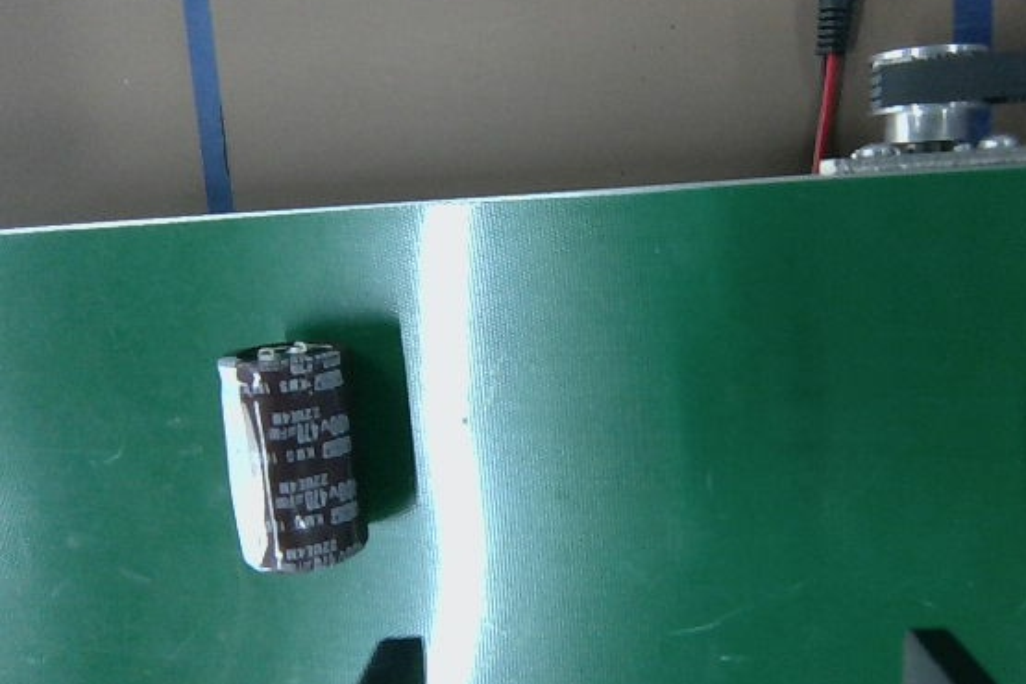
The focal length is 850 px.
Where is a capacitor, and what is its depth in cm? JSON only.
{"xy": [296, 459], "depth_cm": 21.0}
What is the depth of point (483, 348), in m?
0.213
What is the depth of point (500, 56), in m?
0.266
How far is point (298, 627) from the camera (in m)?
0.239
